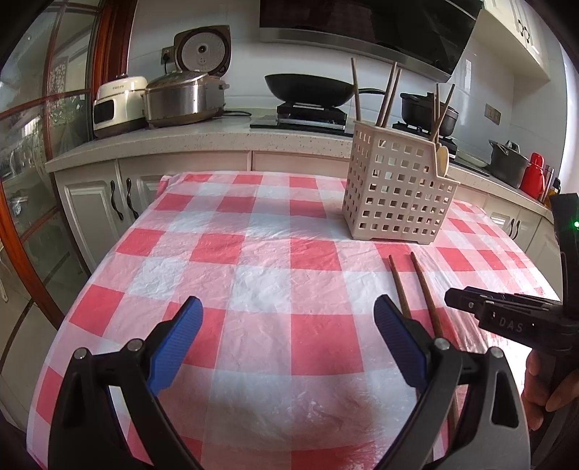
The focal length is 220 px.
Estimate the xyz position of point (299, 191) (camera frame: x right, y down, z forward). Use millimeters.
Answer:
(21, -87, 411)

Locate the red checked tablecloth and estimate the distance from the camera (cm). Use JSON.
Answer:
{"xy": [253, 271], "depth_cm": 22.5}

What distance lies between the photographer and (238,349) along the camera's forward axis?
0.15 metres

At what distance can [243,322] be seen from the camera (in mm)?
174

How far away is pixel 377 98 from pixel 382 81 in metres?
0.09

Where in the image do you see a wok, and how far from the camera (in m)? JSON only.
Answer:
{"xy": [308, 88], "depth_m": 0.535}

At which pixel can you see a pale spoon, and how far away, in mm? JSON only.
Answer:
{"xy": [442, 161], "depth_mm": 254}

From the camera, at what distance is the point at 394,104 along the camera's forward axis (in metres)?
0.86

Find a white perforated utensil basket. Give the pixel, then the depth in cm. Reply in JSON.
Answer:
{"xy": [398, 195], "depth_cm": 24.8}

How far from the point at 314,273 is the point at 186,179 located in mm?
352

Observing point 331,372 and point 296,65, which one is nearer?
point 331,372

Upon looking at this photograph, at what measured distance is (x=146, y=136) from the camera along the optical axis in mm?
440

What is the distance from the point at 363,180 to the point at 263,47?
92.9 centimetres

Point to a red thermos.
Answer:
(534, 177)

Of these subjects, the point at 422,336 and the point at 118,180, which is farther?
the point at 118,180

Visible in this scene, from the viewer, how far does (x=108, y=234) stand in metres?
0.57

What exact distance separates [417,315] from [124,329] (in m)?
0.28

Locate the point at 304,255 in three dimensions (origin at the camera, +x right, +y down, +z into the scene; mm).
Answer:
(18, 19, 255)

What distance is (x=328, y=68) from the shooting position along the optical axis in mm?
777

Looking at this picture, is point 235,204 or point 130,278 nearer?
point 130,278

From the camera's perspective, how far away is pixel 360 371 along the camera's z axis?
0.14 metres

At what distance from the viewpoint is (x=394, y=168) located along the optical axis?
22.9cm

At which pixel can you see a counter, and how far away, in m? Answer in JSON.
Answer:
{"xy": [216, 137], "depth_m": 0.419}
